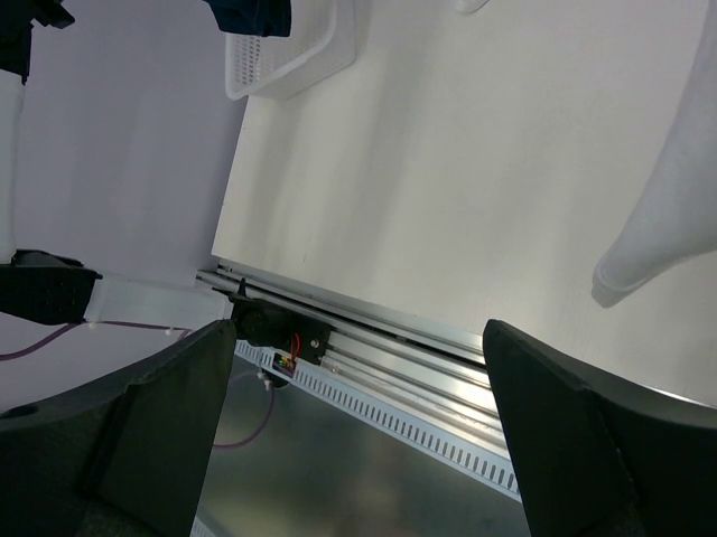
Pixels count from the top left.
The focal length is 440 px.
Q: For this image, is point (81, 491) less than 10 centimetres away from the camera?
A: Yep
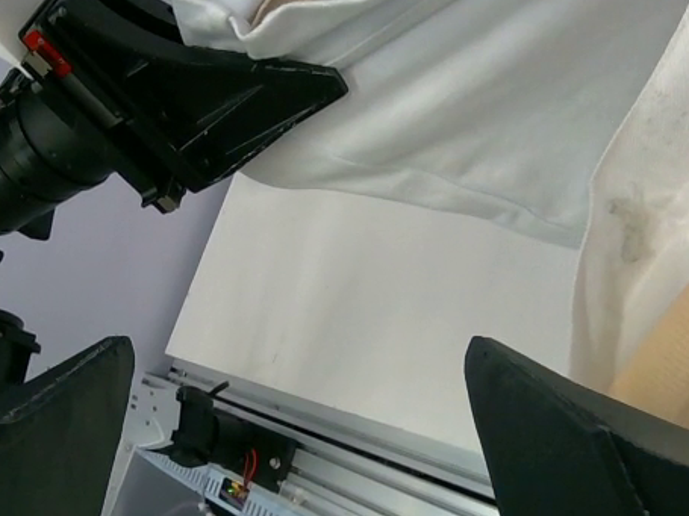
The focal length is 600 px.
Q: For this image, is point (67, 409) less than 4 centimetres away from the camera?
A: Nope
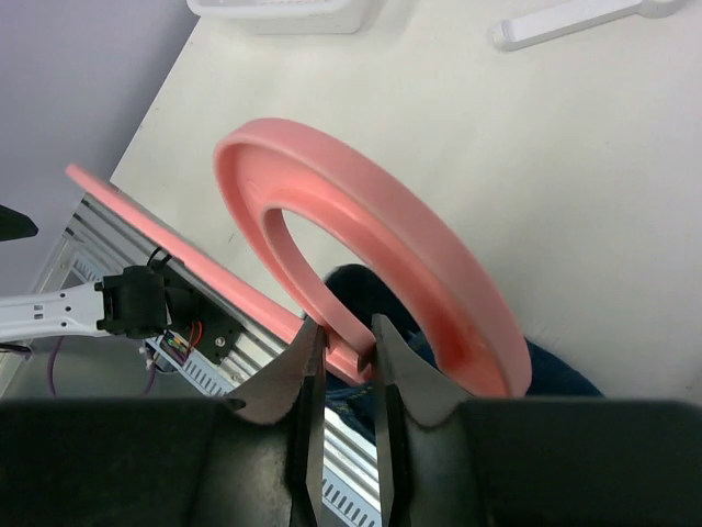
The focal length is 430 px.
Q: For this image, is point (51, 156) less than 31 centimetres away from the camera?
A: Nope
